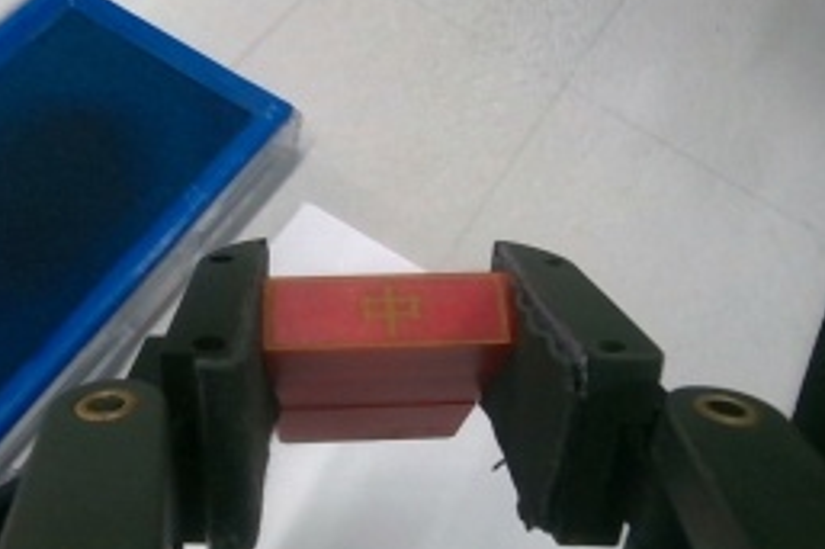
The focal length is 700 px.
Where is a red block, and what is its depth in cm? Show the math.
Position in the image: (383, 341)
Edge pixels: (268, 359), (509, 353)
Span in pixels = sqrt((509 - 268)^2 + (359 - 353)^2) = 241 px
Actual span ≈ 2.9 cm
Depth = focal length * actual span / span in pixels = 700 * 2.9 / 241 = 8.4 cm
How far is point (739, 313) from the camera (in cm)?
21.0
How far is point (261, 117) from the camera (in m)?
0.196
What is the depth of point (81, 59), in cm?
19.7
